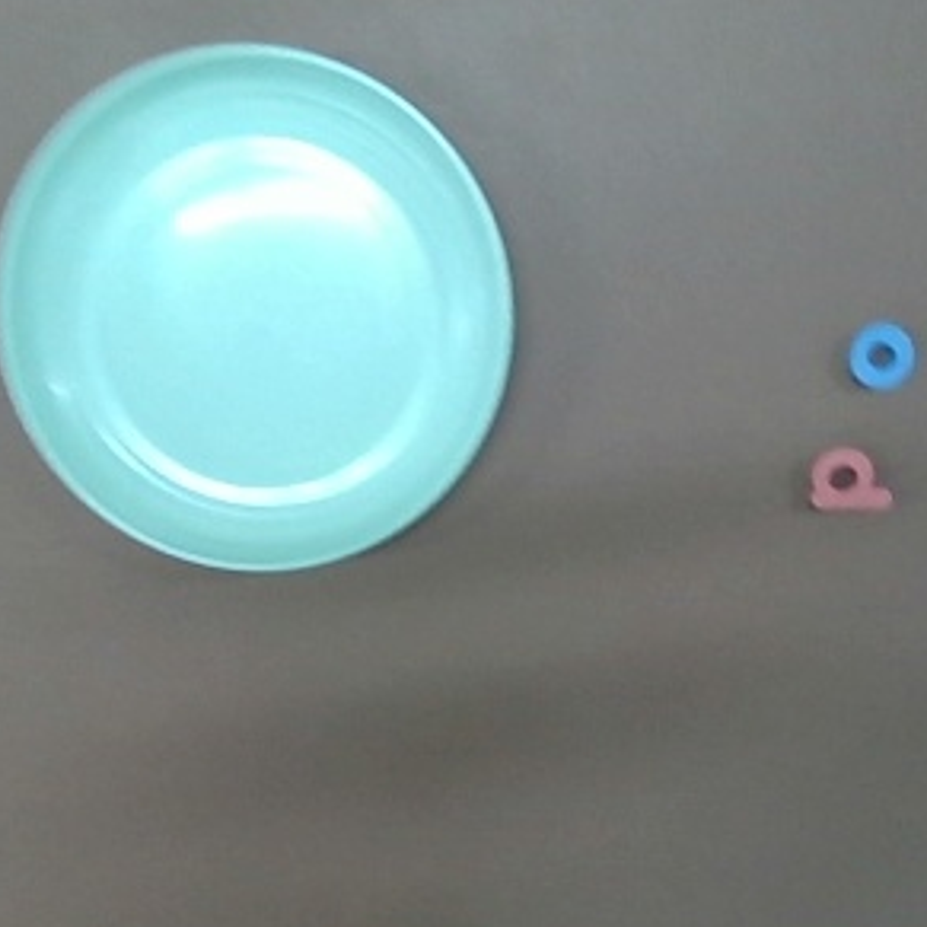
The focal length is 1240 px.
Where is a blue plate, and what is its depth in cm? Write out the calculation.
Location: (253, 285)
Endpoints: (253, 46), (253, 568)
Span in the image = 568 - 46 = 522 px
Real span ≈ 19.6 cm
Distance = focal length * real span / span in the image = 1240 * 19.6 / 522 = 46.6 cm
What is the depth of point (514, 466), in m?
0.505
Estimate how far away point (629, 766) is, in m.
0.534
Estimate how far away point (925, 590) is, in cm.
51.3
